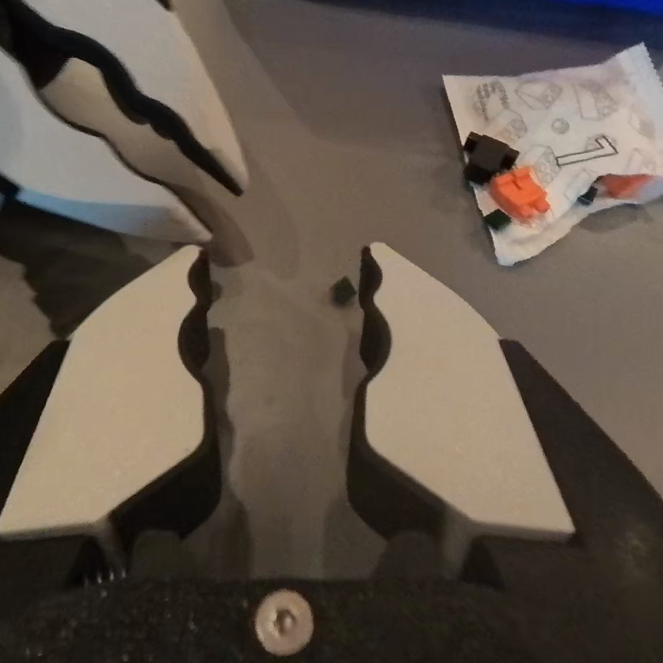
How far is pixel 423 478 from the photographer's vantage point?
0.235 ft

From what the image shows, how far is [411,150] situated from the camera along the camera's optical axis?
219mm

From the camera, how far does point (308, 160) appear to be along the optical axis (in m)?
0.21

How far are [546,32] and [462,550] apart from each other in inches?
11.26

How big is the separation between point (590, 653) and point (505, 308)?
6.19 inches

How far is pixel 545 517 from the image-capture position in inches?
2.72

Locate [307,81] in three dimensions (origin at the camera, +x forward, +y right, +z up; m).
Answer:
(0.223, -0.012, 0.121)

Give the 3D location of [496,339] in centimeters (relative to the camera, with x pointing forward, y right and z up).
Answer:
(9.7, 3.1, -0.1)

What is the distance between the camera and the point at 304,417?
17.2cm

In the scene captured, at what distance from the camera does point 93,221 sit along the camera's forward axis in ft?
0.43

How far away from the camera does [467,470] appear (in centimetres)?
7.4

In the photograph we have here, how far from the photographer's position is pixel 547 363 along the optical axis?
194 millimetres

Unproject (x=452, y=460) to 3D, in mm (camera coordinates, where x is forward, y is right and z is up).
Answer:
(75, 17, -18)

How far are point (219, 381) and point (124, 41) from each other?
11.1cm

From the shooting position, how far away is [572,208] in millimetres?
217
